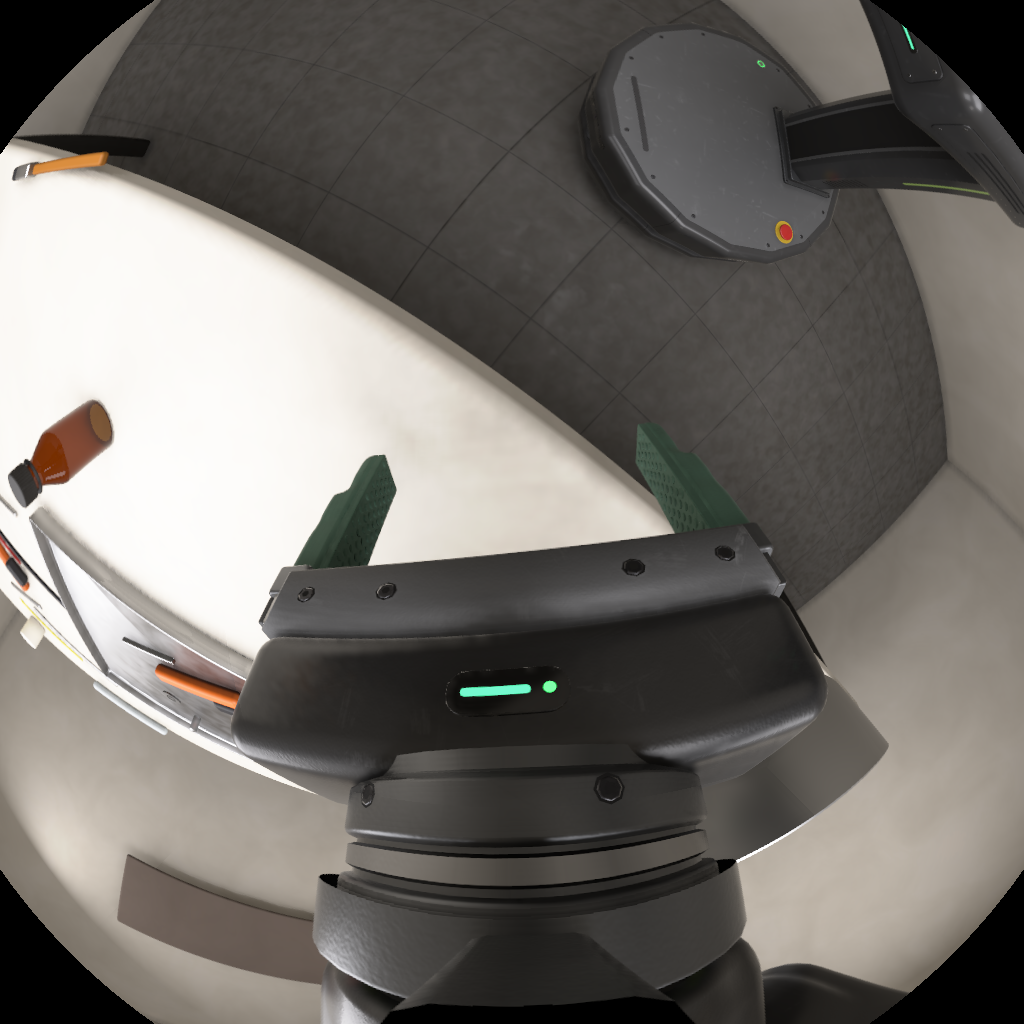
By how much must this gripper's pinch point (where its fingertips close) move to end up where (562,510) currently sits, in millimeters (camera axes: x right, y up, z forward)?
(30, -23, 61)

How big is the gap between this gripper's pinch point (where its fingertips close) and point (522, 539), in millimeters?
84

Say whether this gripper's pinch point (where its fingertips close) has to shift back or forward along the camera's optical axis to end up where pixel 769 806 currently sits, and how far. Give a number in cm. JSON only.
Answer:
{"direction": "back", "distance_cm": 5.7}

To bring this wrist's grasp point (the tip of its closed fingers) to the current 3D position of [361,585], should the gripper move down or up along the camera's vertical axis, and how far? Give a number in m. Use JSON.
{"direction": "down", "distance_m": 0.040}

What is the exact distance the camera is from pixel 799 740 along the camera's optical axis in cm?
13.3

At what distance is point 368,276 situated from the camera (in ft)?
2.37

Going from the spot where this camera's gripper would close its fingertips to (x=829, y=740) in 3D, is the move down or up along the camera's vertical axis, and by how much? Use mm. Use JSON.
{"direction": "down", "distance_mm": 153}

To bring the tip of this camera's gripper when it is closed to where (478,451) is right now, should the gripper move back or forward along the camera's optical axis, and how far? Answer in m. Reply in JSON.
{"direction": "forward", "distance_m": 0.036}

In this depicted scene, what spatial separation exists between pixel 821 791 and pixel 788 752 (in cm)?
3.1

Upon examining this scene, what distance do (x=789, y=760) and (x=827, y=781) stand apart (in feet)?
0.09

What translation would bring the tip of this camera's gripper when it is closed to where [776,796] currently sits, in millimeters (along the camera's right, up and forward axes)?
(123, -157, -54)

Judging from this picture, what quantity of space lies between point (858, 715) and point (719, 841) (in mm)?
165

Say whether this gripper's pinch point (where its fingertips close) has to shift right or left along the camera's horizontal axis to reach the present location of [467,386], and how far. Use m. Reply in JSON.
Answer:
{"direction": "left", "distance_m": 0.022}

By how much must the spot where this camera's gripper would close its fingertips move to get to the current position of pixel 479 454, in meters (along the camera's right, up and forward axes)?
(-0.017, 0.007, 0.037)

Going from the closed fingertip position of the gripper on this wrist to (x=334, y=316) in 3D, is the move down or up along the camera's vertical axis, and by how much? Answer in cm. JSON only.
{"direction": "up", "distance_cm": 7.0}

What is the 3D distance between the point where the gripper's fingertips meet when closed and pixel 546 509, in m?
0.07

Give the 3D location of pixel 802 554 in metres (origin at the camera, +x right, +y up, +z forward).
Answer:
(1.290, -0.189, 1.318)

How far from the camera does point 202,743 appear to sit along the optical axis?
0.72 metres

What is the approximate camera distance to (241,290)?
0.441 feet

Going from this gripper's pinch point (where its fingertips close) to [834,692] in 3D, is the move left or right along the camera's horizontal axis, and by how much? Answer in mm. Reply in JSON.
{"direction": "right", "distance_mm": 227}
